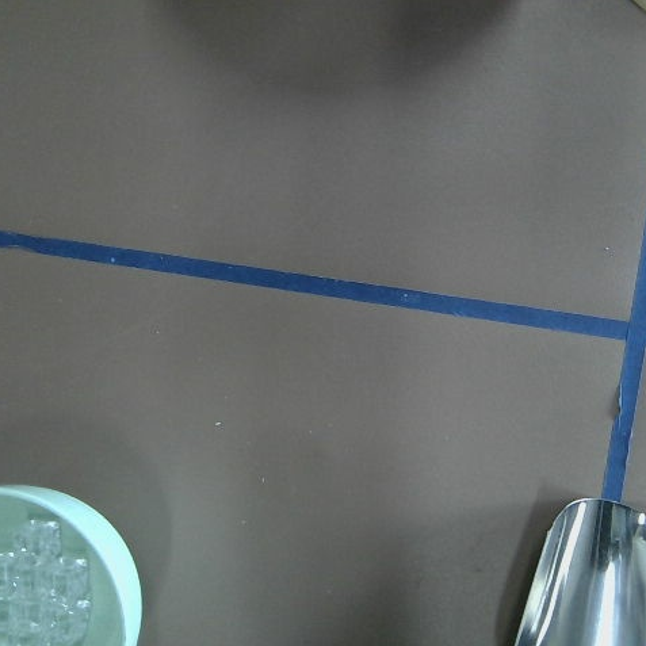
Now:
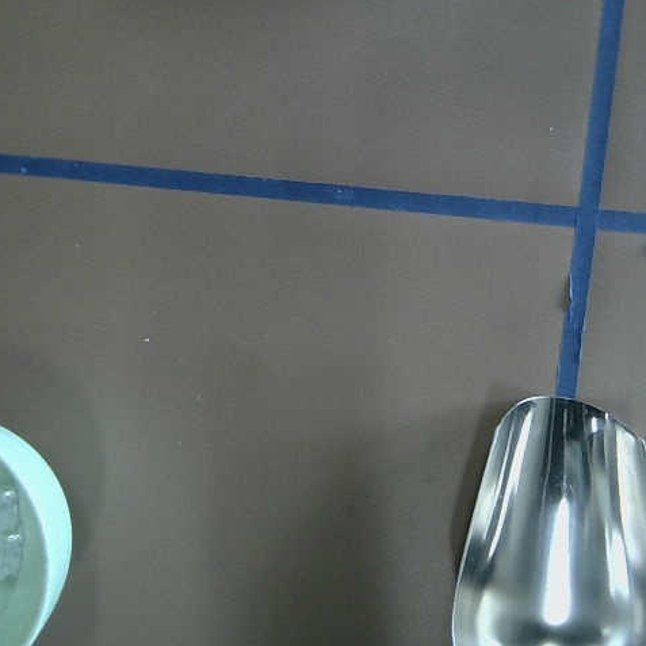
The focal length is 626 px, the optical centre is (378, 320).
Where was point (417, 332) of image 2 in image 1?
[473, 430]
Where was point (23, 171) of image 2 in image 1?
[112, 261]
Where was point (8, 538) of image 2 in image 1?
[78, 604]
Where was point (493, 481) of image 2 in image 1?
[544, 577]
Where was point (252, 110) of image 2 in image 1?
[328, 216]
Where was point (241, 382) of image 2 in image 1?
[304, 468]
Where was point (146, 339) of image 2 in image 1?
[218, 422]
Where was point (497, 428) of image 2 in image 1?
[551, 527]
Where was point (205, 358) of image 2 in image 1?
[271, 443]
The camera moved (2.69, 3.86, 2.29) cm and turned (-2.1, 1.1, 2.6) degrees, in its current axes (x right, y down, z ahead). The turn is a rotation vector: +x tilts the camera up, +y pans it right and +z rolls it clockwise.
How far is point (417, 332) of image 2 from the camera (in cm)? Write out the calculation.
In image 1: (473, 430)
Lens distortion: small
Corrected for the turn = (473, 430) rotated by (2.1, -1.1, -2.6) degrees = (465, 402)
Parallax in y = 402 − 332 = 70 px
Pixels from centre = 402 − 320 = 82 px
Depth = (focal length × move down − pixels from centre × move ahead) ÷ parallax = (626 × 3.86 − 82 × 2.29) ÷ 70 = (2416.36 − 187.78) ÷ 70 = 2228.58 ÷ 70 = 31.8 cm
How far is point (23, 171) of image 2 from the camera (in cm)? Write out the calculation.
In image 1: (112, 261)
Lens distortion: small
Corrected for the turn = (112, 261) rotated by (2.1, -1.1, -2.6) degrees = (94, 250)
Parallax in y = 250 − 171 = 79 px
Pixels from centre = 250 − 320 = -70 px
Depth = (focal length × move down − pixels from centre × move ahead) ÷ parallax = (626 × 3.86 − (-70) × 2.29) ÷ 79 = (2416.36 − (-160.3)) ÷ 79 = 2576.66 ÷ 79 = 32.6 cm
